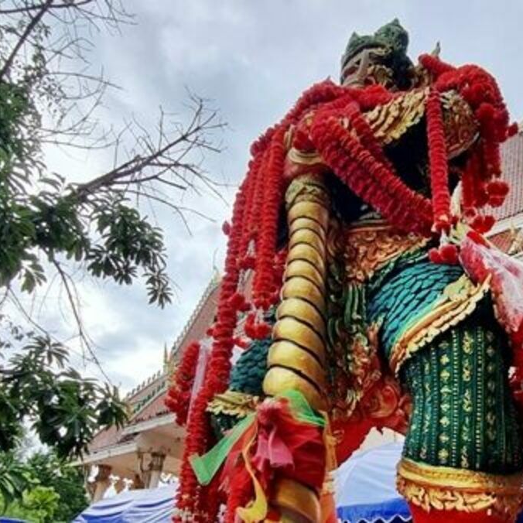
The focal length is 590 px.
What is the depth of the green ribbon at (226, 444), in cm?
144.3
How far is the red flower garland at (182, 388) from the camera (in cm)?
223.0
